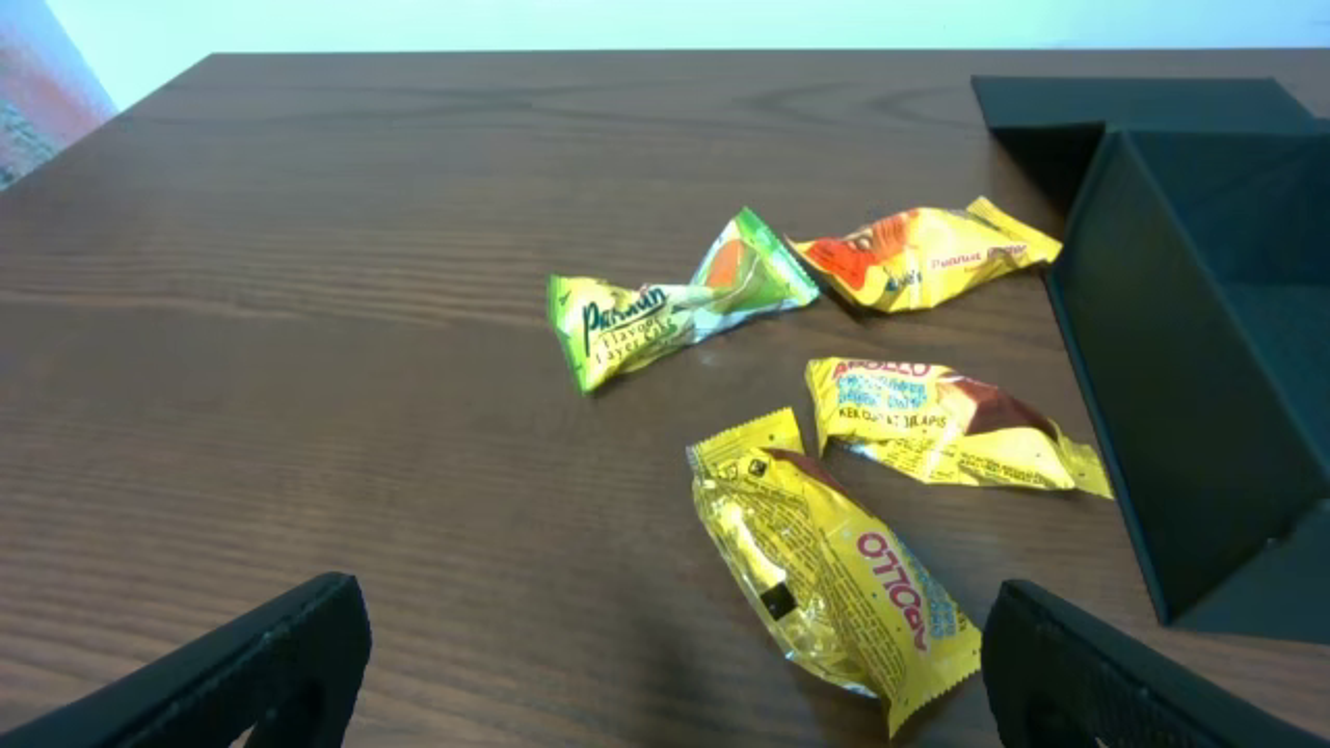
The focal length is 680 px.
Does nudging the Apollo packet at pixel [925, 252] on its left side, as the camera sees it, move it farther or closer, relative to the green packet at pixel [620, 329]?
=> farther
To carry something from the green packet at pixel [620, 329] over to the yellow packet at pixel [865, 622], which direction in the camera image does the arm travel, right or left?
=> right
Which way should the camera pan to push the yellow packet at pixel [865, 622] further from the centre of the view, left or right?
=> left
